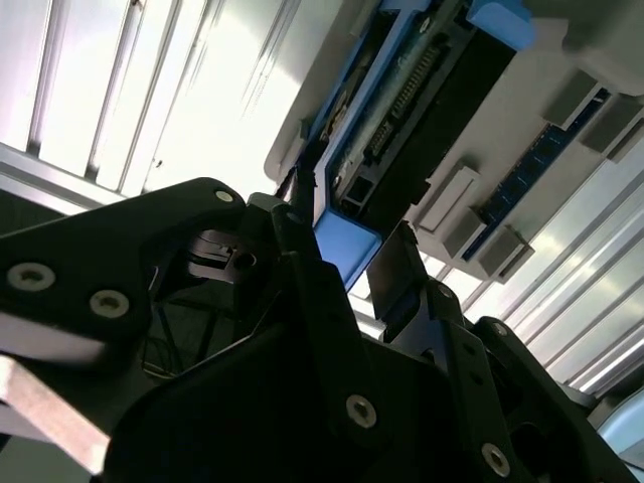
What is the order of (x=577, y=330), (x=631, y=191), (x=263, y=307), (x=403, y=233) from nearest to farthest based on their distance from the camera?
1. (x=263, y=307)
2. (x=403, y=233)
3. (x=631, y=191)
4. (x=577, y=330)

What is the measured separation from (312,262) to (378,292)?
5.0cm

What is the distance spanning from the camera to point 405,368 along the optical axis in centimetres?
8.6

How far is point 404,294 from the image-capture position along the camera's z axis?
12.4 cm

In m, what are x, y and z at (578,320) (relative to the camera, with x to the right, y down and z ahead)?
(0.238, 0.075, 0.365)

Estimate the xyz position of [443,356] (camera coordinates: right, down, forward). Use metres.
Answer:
(0.028, 0.026, 0.089)

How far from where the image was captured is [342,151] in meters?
0.141

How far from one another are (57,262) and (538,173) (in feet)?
0.889

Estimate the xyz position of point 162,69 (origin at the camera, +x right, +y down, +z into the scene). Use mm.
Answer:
(-101, -109, 254)

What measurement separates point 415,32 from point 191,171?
20.5cm

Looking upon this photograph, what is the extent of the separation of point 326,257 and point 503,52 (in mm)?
76

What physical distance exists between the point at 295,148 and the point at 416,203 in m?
0.142

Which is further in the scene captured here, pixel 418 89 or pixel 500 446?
pixel 418 89

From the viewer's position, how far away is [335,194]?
12.9cm

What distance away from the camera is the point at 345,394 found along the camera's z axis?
6.4 cm

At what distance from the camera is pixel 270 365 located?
74 mm

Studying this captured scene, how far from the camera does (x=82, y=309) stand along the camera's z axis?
6.1 cm

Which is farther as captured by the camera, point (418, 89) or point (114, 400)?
point (418, 89)

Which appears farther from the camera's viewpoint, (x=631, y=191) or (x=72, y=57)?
(x=631, y=191)

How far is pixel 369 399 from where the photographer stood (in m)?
0.066

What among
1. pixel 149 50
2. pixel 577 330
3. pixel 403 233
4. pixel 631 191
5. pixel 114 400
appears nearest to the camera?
pixel 114 400

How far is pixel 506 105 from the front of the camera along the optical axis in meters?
0.260

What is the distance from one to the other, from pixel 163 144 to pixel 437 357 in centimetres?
25.0
